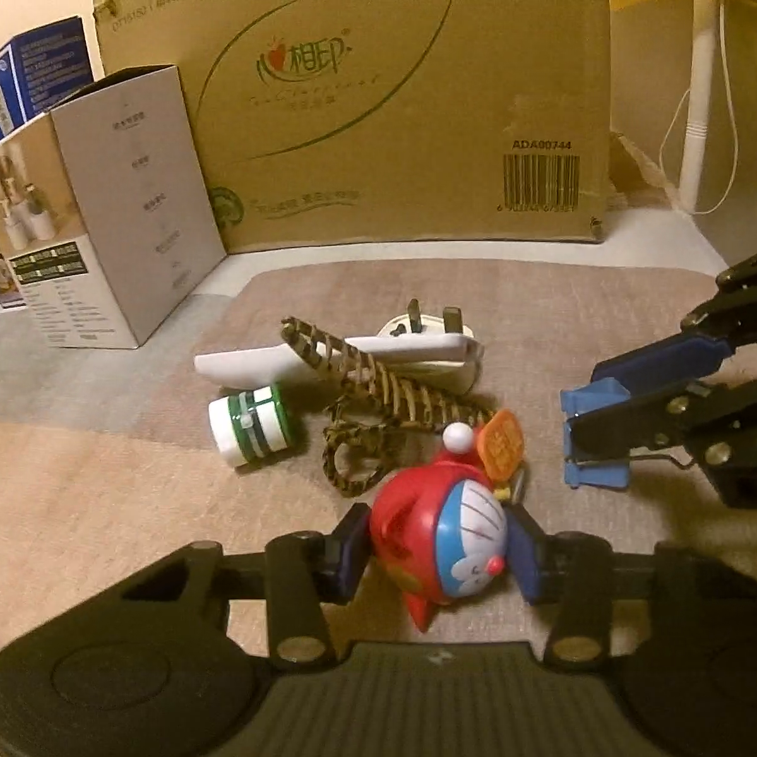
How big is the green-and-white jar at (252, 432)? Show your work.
Actual size ≈ 3.0 cm
Edge pixels: (239, 392), (261, 459)
Size in pixels = √((261 − 239)² + (459 − 392)²) = 71 px
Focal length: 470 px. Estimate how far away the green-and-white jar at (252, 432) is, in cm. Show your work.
Depth = focal length × actual size ÷ size in pixels = 470 × 3.0 ÷ 71 = 19.9 cm
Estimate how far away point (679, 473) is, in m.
0.182
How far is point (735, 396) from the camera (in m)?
0.110
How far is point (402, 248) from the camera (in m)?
0.345
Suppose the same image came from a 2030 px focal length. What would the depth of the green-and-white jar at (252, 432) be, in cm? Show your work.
Depth = focal length × actual size ÷ size in pixels = 2030 × 3.0 ÷ 71 = 85.8 cm
